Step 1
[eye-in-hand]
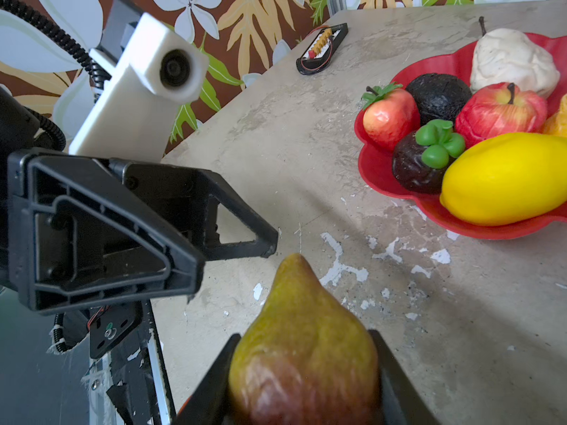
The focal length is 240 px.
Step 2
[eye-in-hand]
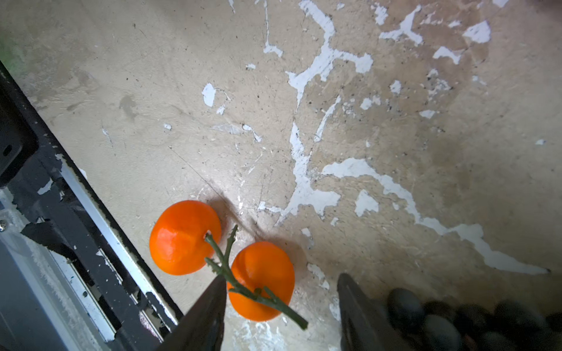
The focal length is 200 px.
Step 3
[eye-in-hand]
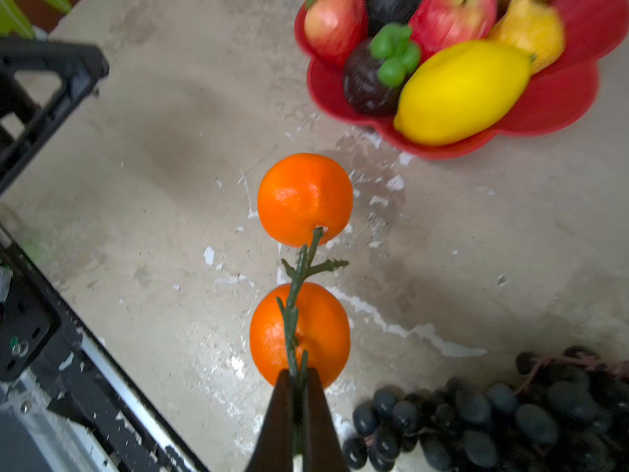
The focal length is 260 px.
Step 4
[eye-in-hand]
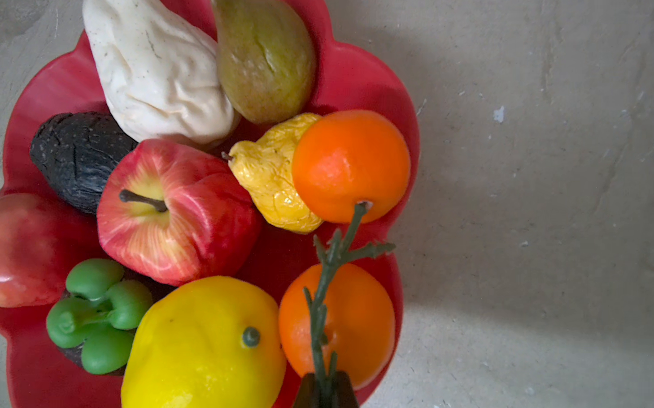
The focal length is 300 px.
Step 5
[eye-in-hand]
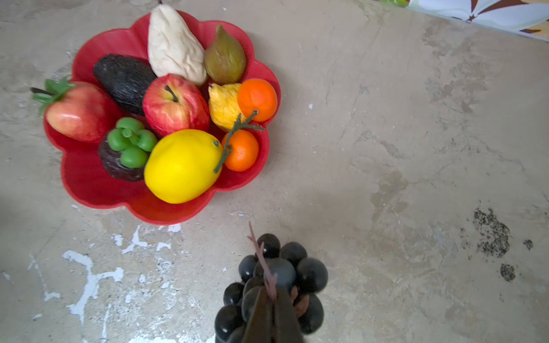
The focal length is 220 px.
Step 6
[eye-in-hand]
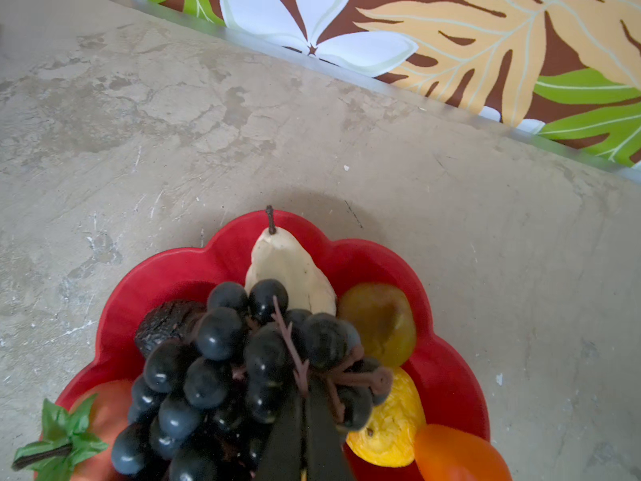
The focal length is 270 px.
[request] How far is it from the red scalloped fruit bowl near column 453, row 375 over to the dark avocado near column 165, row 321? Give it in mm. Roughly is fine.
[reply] 185
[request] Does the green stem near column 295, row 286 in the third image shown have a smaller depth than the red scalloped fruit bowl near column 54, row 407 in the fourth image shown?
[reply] Yes.
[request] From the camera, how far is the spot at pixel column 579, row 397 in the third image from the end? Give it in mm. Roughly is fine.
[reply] 139
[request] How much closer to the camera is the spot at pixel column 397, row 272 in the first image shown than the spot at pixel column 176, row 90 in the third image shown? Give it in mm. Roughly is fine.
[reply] 98
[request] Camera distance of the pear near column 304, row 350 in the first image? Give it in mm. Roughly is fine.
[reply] 69
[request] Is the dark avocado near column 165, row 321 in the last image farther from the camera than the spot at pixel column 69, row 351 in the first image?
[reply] No.
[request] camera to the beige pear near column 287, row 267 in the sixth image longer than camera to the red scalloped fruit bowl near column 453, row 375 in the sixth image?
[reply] No.
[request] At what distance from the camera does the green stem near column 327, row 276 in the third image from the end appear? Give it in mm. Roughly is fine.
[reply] 104
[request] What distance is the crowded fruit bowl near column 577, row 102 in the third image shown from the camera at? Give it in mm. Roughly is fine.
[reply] 205
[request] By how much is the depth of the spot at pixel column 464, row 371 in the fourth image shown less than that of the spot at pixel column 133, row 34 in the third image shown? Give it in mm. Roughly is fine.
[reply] 205
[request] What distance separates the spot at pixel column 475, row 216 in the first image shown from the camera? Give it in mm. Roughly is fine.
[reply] 175
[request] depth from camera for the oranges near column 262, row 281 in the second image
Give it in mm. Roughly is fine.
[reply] 114
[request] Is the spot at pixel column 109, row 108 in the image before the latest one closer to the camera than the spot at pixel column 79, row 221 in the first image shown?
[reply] No.
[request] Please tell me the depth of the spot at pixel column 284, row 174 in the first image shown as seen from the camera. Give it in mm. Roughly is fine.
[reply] 367
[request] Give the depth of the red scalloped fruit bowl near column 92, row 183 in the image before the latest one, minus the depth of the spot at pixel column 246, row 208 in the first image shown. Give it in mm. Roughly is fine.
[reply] 65
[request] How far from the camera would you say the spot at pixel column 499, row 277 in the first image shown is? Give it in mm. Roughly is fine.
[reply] 184
